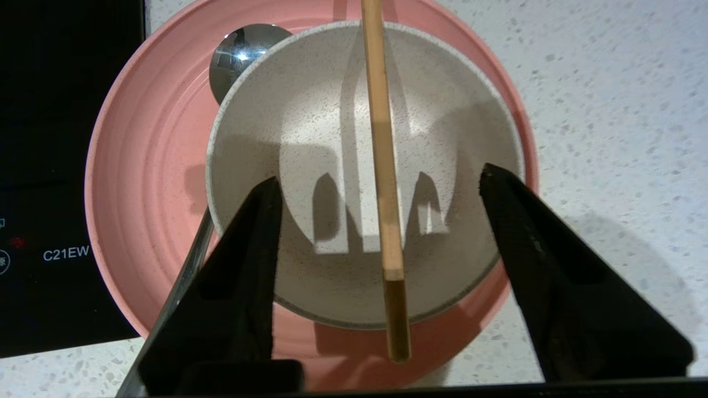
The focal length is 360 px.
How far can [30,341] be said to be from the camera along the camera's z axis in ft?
0.54

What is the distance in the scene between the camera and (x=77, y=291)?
170 millimetres

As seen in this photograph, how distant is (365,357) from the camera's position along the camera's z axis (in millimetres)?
158

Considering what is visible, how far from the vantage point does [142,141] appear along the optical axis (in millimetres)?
176

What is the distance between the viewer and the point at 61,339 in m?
0.17

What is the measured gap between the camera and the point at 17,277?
17.1 cm

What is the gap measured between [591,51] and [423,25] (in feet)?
0.34

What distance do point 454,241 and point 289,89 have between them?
0.10 metres

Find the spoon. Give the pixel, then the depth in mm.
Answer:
(243,50), 170 mm

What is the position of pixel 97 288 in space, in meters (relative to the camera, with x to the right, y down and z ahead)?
(-0.123, 0.040, 0.170)

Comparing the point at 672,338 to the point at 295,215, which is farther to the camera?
the point at 295,215

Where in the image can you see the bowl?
(365, 171)

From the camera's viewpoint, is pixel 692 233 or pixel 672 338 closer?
pixel 672 338

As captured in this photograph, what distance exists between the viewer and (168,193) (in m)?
0.18

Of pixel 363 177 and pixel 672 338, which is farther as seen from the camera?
pixel 363 177

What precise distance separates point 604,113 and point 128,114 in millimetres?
251

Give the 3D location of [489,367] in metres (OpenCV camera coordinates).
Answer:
(0.067, 0.080, 0.174)

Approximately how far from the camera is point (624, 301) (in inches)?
2.76

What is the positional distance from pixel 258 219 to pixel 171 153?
11.2cm
